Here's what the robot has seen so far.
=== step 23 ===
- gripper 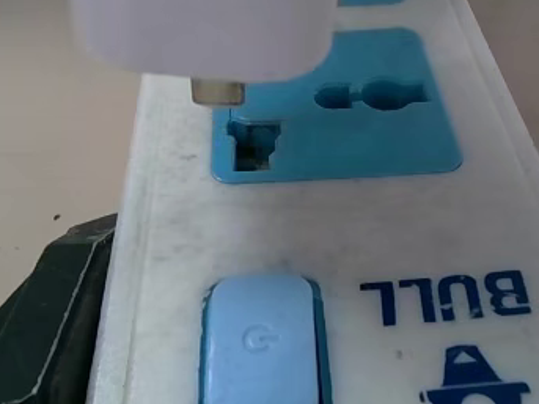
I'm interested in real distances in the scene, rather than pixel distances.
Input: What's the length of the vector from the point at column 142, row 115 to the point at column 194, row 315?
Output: ~3 centimetres
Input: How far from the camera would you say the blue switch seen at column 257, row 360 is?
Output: ~6 centimetres
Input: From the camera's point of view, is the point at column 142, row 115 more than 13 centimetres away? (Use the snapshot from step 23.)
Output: Nope
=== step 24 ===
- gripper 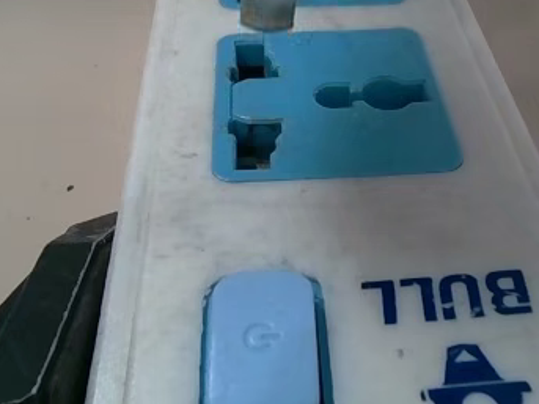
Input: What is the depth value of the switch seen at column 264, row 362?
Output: ~6 centimetres
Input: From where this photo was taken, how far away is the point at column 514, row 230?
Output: ~7 centimetres
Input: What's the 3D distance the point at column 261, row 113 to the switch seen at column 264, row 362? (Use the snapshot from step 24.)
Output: ~4 centimetres
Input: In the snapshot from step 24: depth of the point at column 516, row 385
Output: ~6 centimetres
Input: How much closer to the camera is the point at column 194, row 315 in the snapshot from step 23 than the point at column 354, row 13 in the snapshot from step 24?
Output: 3 centimetres
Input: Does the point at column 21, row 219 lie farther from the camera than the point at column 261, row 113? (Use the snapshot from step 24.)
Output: Yep
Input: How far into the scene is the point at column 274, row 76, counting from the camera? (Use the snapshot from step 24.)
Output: ~9 centimetres
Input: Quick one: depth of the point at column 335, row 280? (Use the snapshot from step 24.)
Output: ~7 centimetres
